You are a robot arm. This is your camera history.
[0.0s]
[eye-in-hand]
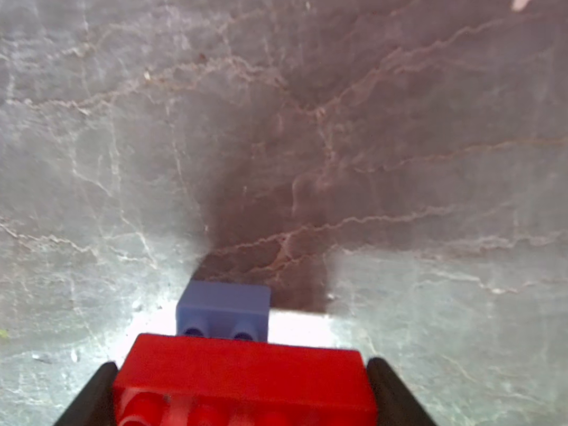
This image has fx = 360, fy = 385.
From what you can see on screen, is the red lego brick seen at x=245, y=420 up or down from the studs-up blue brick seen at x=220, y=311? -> Down.
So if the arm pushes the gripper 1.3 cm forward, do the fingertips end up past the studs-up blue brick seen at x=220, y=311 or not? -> No.
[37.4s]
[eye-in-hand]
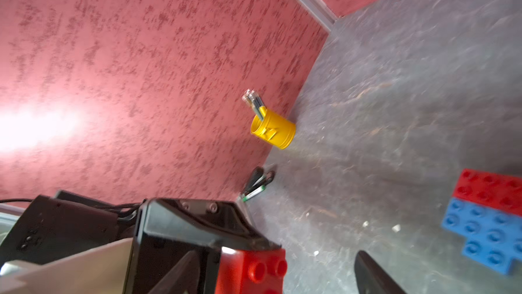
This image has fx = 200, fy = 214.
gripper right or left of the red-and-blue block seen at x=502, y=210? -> Left.
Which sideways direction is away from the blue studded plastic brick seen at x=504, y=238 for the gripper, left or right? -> Left.
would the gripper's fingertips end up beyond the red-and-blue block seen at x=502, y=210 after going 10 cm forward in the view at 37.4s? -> Yes.
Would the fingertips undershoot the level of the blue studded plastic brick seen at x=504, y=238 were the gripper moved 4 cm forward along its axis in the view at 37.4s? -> Yes.
